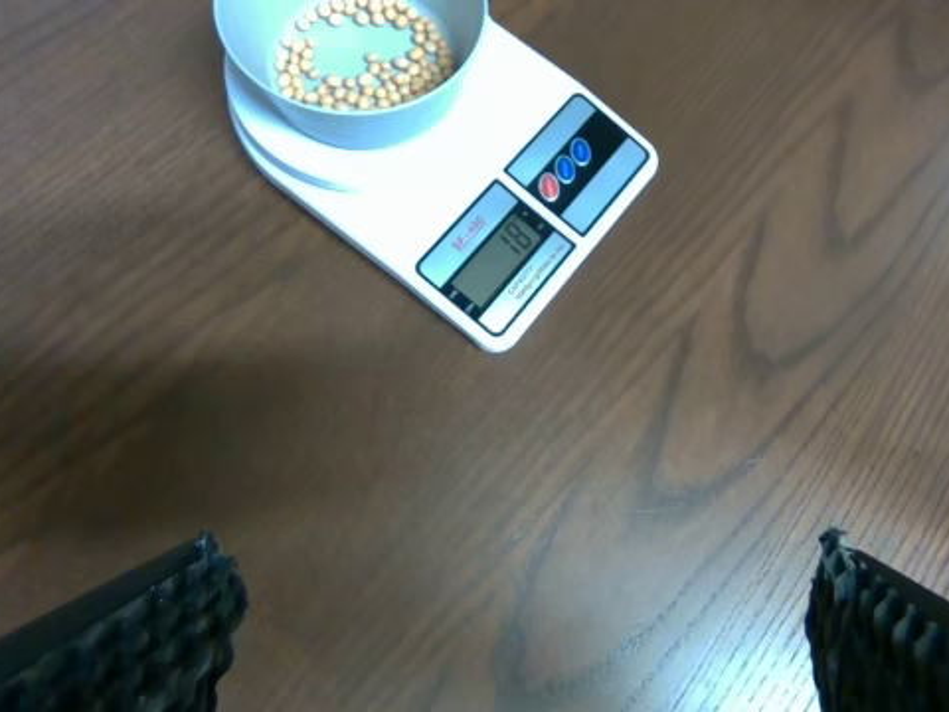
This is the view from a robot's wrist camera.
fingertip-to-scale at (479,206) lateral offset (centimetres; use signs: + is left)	2.7
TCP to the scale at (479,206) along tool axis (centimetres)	26.3
